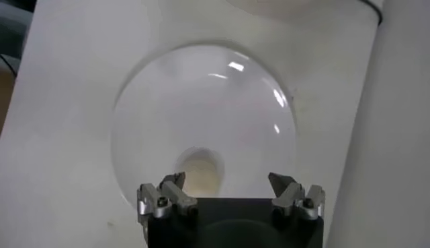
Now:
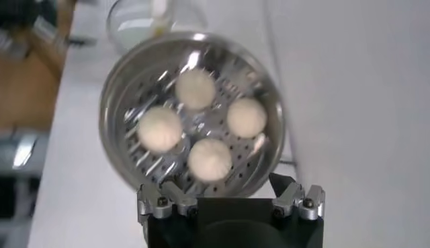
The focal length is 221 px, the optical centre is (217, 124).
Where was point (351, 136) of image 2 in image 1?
out of view
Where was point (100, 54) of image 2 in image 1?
out of view
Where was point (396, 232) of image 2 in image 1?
out of view
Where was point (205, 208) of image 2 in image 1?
on the gripper
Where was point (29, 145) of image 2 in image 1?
out of view
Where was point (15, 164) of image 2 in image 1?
out of view
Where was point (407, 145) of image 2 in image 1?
out of view
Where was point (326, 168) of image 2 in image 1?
[409, 41]
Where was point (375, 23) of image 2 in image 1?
out of view
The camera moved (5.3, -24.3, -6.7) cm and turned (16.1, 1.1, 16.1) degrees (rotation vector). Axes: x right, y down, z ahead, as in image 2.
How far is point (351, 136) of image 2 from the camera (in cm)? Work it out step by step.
Match in image 1: out of view, so can't triangulate
Depth by eye: about 54.7 cm
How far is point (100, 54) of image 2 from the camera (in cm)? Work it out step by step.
Match in image 1: out of view, so can't triangulate
Depth by eye: about 56.1 cm
